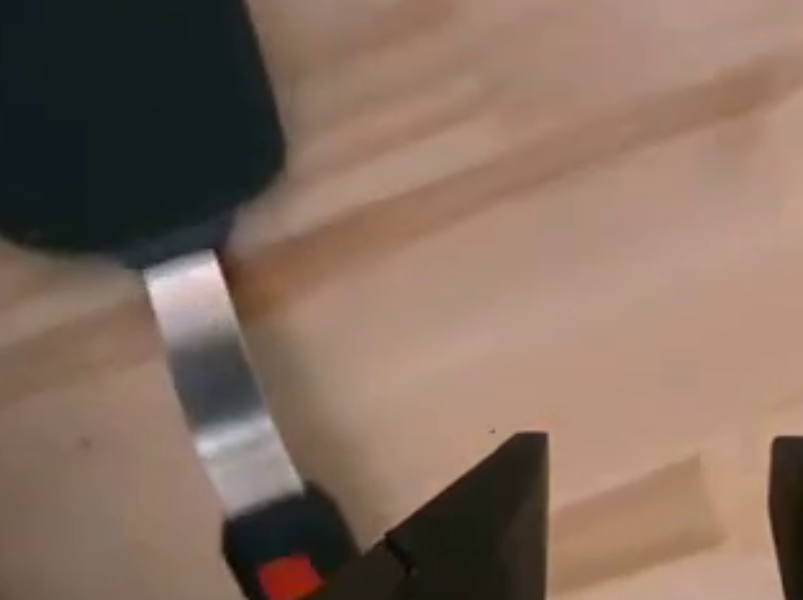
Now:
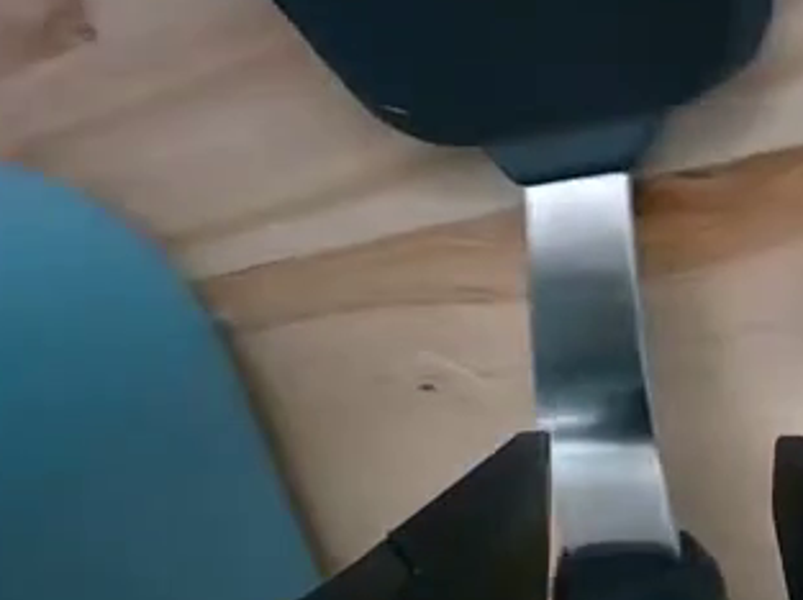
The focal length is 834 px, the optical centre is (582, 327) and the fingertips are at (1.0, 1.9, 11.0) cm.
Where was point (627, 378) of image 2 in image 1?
[249, 391]
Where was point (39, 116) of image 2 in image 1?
out of view
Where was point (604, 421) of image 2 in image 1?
[239, 423]
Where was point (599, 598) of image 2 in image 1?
[255, 536]
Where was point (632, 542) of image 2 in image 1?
[275, 496]
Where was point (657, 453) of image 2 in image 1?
[279, 435]
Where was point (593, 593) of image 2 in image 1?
[251, 534]
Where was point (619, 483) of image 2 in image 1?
[258, 460]
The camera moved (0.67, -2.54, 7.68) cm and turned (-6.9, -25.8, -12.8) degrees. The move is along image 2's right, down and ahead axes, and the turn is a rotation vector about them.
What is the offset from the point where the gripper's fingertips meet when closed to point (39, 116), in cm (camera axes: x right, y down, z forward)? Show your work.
Match in image 1: out of view, so can't triangulate
Estimated depth ≈ 15.7 cm
Right of the camera ≈ -10.4 cm
Down from the camera ≈ -4.0 cm
Offset = (right, down, depth) - fingertips = (-10.4, -4.0, 15.7) - (1.0, 1.9, 11.0) = (-11.4, -5.9, 4.7) cm
If I closed now, would that point be between the fingertips? no
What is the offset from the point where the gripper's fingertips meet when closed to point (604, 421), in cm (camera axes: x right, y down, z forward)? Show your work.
Match in image 1: (239, 423)
Lens distortion: small
With the camera's turn undone = (239, 423) rotated by (6.9, 25.8, 12.8) degrees = (629, 286)
Parallax in y = 286 - 421 = -135 px
Pixels from centre = 286 - 327 = -41 px
Depth = (focal length × move down - pixels from centre × move ahead) / parallax = (834 × (-2.54) - (-41) × 7.68) / (-135) = (-2118.36 - (-314.88)) / (-135) = -1803.48 / (-135) = 13.4 cm
Right of the camera = (x - centre x) × depth / focal length = (604 - 582) × 13.4 / 834 = 0.4 cm
Down from the camera = (y - centre y) × depth / focal length = (421 - 327) × 13.4 / 834 = 1.5 cm
Offset = (right, down, depth) - fingertips = (0.4, 1.5, 13.4) - (1.0, 1.9, 11.0) = (-0.6, -0.4, 2.4) cm
If I closed now, would that point be between the fingertips? no
